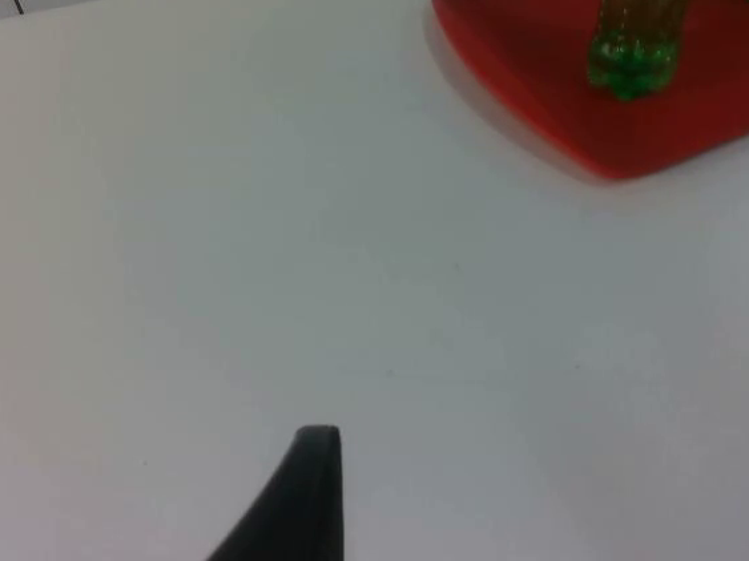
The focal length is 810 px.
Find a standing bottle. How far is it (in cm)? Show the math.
Location: (637, 16)
Endpoints: (601, 1), (684, 14)
Size in pixels = √((684 - 601)² + (14 - 1)²) = 84 px
Actual size ≈ 5.3 cm
Distance = focal length × actual size / size in pixels = 810 × 5.3 / 84 = 51.1 cm
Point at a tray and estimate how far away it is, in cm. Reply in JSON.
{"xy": [531, 71], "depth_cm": 60.8}
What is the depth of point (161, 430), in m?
0.438
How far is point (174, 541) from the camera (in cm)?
39.8
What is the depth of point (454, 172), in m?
0.553
